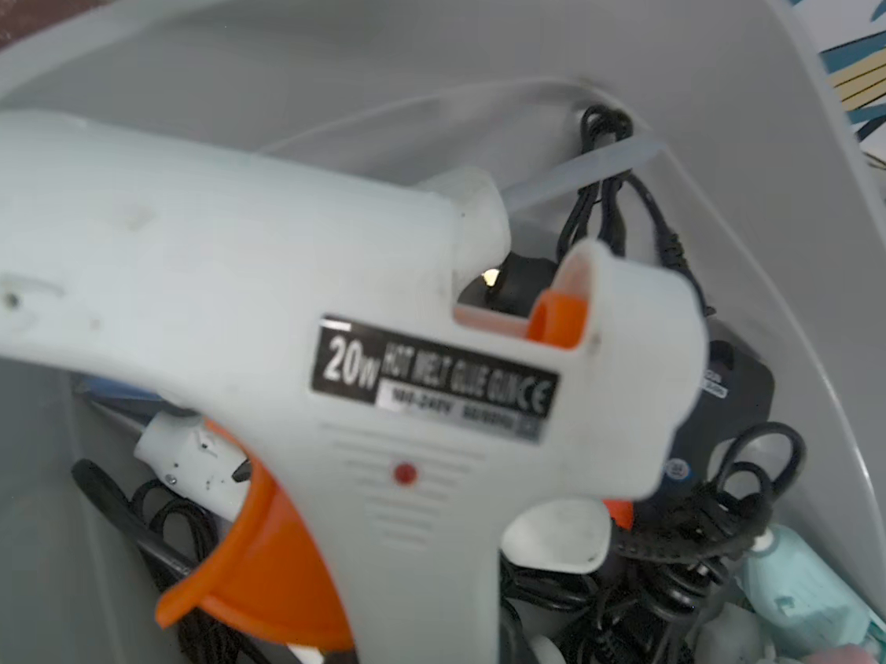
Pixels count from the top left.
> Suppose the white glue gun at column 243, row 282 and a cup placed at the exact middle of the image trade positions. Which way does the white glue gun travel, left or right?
right
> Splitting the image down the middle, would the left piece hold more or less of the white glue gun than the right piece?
more
